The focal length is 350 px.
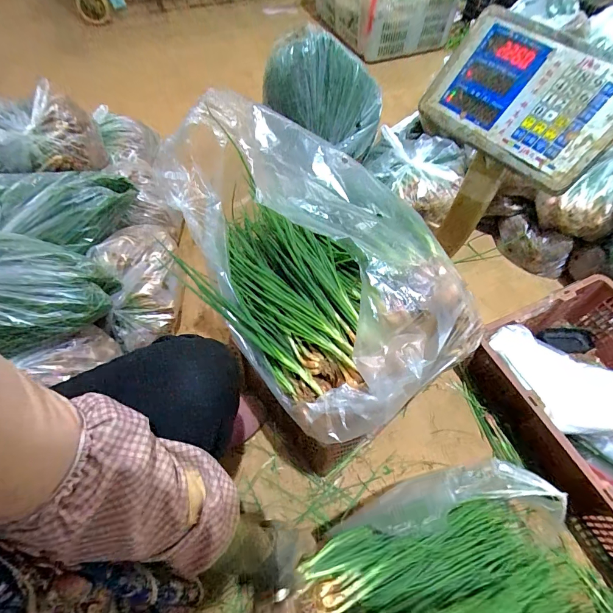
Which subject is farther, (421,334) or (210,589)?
(210,589)

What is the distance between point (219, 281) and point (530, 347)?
0.603 metres

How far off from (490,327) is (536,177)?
1.065ft

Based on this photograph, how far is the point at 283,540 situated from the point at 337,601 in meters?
0.117

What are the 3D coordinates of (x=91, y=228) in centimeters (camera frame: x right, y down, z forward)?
(-45.6, -16.6, 75.1)

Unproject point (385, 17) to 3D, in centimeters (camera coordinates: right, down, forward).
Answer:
(31.3, -114.3, 140.0)

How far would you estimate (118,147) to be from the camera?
102.8 centimetres

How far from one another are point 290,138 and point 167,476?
0.401 m

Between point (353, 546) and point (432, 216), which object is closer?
point (353, 546)

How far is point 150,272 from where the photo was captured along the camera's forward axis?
2.567 ft

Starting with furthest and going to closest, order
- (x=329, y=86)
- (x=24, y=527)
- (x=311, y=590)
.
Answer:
1. (x=329, y=86)
2. (x=311, y=590)
3. (x=24, y=527)

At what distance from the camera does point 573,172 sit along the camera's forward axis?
43.0 cm

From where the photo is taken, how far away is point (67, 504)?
0.253m

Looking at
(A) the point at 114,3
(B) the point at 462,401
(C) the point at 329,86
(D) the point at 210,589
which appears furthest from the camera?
(A) the point at 114,3

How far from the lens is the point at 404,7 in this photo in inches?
53.30

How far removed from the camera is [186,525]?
317mm

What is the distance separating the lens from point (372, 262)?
35.7cm

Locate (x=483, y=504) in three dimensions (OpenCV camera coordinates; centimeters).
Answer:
(30.3, 33.8, 60.5)

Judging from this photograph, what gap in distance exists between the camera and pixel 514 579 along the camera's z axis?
1.646 feet

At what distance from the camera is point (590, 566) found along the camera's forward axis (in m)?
0.607

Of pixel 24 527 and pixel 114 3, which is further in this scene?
pixel 114 3

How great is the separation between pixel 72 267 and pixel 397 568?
72.4cm

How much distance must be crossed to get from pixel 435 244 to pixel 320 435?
27.1cm
